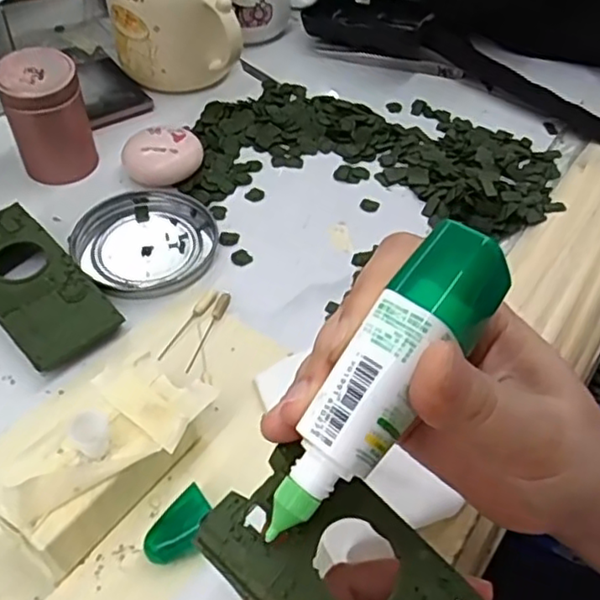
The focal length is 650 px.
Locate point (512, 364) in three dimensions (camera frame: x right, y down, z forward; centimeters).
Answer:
(7.0, 2.1, 21.1)

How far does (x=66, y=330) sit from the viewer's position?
0.32 metres

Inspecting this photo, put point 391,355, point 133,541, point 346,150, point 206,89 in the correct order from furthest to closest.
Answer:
point 206,89, point 346,150, point 133,541, point 391,355

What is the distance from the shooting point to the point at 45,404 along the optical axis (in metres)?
0.31

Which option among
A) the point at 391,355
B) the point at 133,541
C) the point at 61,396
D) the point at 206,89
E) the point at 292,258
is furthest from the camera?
the point at 206,89

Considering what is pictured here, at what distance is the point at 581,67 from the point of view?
522mm

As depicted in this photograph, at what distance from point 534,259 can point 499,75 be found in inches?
7.60

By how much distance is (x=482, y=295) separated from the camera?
0.603 ft

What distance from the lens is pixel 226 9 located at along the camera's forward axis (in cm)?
42.4

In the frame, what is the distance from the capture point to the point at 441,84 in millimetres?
506

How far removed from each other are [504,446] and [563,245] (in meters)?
0.23

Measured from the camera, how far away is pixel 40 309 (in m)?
0.33

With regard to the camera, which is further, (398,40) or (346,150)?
(398,40)

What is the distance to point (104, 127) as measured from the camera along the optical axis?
1.461 feet

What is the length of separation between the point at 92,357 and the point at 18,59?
7.28 inches

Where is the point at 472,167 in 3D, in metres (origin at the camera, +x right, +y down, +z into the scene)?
(0.114, -0.088, 0.421)

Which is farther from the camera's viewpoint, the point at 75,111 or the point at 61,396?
the point at 75,111

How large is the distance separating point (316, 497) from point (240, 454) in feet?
0.39

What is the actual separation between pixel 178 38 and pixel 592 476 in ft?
1.25

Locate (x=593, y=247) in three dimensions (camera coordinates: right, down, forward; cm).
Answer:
(17.6, -3.1, 37.8)

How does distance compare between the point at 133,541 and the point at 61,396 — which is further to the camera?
the point at 61,396

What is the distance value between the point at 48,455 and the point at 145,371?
50 millimetres

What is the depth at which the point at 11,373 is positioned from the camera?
1.054 feet
